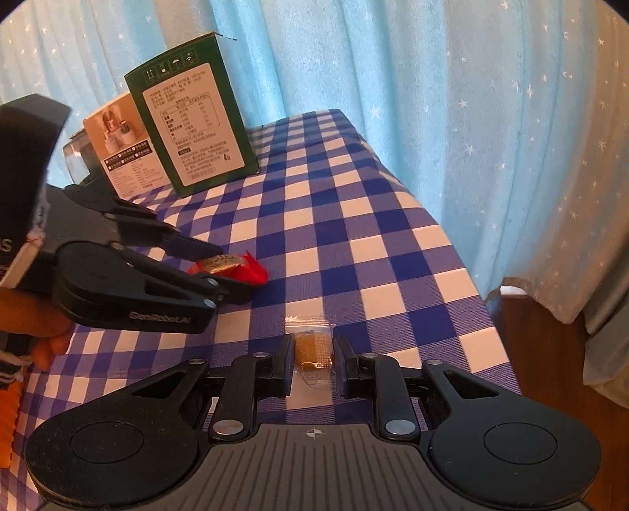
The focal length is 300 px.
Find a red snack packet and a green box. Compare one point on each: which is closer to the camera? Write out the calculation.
Red snack packet: pixel (243, 268), depth: about 22.1 cm
Green box: pixel (182, 92), depth: about 28.2 cm
Comparison: 22.1 < 28.2
Answer: red snack packet
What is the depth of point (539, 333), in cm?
84.6
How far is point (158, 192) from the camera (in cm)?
43.2
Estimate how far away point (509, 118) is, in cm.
46.8
